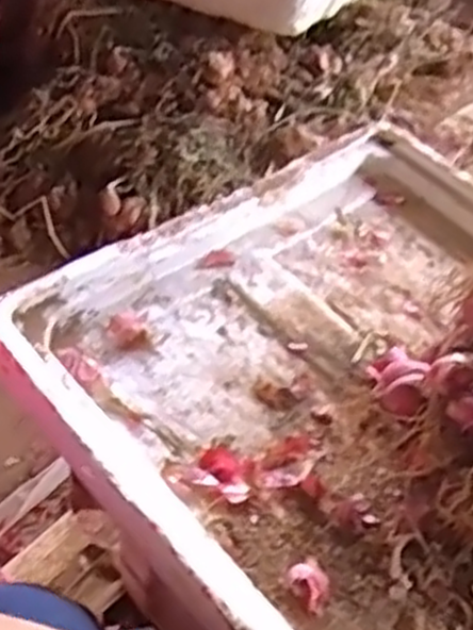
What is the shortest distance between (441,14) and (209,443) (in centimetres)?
135.5

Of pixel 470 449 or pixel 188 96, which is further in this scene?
pixel 188 96

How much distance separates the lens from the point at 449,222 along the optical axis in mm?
714

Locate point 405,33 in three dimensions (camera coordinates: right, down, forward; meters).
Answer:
(0.285, -0.485, 1.489)

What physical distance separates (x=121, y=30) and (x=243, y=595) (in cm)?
104.4

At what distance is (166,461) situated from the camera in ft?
1.70

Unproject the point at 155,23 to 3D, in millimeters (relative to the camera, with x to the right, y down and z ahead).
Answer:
(-131, -461, 1317)

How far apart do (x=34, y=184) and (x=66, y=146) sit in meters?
0.07

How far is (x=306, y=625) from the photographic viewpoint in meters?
0.47

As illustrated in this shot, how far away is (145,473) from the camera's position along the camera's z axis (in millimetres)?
498

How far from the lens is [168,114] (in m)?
1.26

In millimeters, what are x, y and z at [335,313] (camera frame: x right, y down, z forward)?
(72, -1, 639)

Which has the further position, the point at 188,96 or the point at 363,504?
the point at 188,96

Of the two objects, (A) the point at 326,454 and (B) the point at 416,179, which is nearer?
(A) the point at 326,454

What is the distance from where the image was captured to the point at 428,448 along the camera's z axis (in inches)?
19.30

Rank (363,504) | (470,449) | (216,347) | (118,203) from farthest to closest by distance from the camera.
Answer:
(118,203) → (216,347) → (363,504) → (470,449)

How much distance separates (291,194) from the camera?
0.70m

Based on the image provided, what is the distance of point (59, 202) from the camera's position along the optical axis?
118.4 centimetres

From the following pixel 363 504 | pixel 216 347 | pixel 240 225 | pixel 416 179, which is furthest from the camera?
pixel 416 179

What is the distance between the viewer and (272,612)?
18.15 inches

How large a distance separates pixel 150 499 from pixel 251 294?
20.8cm

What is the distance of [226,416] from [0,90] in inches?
35.20

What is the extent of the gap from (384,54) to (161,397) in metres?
1.05
